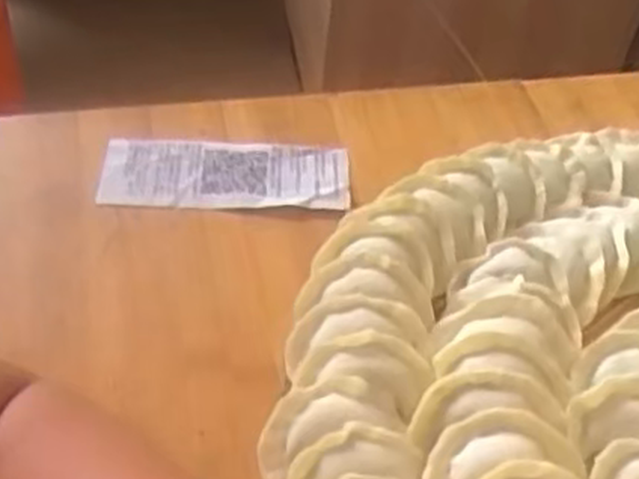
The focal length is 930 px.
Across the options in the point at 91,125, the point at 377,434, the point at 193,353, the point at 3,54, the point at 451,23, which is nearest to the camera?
the point at 377,434

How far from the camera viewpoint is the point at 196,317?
0.45m

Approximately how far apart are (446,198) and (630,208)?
0.10 meters

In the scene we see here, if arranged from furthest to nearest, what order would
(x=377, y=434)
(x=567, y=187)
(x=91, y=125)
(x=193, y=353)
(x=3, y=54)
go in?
(x=3, y=54)
(x=91, y=125)
(x=567, y=187)
(x=193, y=353)
(x=377, y=434)

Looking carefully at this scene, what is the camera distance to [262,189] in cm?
51.9

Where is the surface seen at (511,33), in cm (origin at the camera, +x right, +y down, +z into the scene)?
(25.9, -27.7, 127.0)

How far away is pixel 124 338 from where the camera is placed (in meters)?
0.44

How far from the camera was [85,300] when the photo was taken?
1.490 ft

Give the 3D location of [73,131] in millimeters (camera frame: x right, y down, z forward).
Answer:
(-149, -65, 560)

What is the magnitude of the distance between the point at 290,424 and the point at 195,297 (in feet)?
0.32

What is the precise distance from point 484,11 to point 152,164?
0.80 m

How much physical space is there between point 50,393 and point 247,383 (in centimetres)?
12.3

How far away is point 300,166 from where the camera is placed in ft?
1.75

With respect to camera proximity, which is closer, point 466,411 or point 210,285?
point 466,411

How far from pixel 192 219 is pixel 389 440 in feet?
0.61

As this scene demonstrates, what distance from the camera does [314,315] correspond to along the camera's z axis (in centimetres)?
42.8

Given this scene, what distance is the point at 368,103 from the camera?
23.04 inches

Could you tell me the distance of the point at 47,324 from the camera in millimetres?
452

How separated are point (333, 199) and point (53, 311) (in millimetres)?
163

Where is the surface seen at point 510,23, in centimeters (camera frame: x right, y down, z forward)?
(25.2, -28.6, 124.8)

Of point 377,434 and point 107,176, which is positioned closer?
point 377,434

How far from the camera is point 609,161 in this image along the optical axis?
50.1 cm

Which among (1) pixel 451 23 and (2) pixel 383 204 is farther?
(1) pixel 451 23
